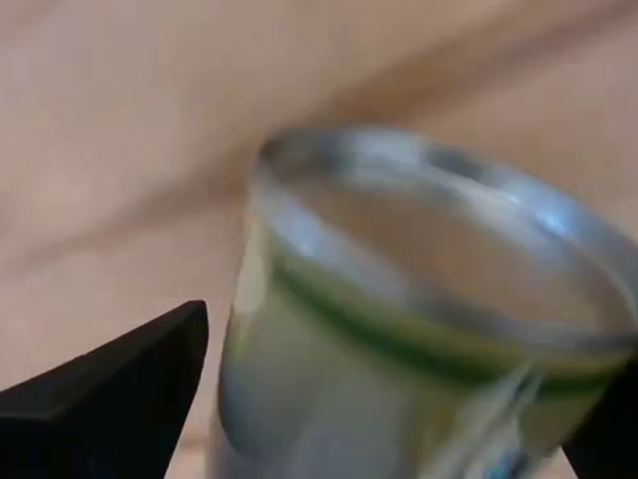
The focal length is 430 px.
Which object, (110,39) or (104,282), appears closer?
(110,39)

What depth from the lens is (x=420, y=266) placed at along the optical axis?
9.9 centimetres

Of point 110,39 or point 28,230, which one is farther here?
point 28,230

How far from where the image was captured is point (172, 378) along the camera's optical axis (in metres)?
0.086

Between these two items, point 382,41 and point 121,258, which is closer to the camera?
point 382,41

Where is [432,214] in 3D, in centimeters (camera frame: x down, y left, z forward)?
(-0.6, -2.6, 10.0)

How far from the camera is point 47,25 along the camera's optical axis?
0.308ft

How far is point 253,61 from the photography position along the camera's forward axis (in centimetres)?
9.2

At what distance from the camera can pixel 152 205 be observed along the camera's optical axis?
112 millimetres

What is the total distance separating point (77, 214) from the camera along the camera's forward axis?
0.381 ft

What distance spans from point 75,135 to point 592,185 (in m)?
0.122

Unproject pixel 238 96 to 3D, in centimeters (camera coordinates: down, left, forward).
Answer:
(-3.2, 1.8, 9.6)

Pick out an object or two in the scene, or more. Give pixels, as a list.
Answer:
- silvery-rimmed can [436, 306]

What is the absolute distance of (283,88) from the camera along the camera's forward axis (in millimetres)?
94

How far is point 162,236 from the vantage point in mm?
116

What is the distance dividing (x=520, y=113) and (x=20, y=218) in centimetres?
13.0

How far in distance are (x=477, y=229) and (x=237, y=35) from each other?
0.224ft
